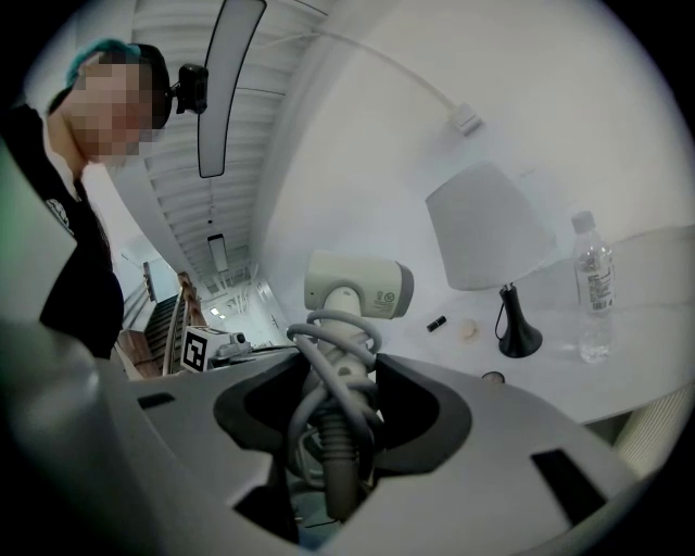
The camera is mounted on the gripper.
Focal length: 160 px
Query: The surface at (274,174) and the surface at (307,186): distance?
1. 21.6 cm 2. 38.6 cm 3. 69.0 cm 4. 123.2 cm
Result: 3
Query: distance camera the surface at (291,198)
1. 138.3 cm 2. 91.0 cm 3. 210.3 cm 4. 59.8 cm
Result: 1
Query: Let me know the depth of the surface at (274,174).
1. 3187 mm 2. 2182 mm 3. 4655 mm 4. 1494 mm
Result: 4
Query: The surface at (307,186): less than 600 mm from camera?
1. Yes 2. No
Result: 2
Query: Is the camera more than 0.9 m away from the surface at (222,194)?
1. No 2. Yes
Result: 2
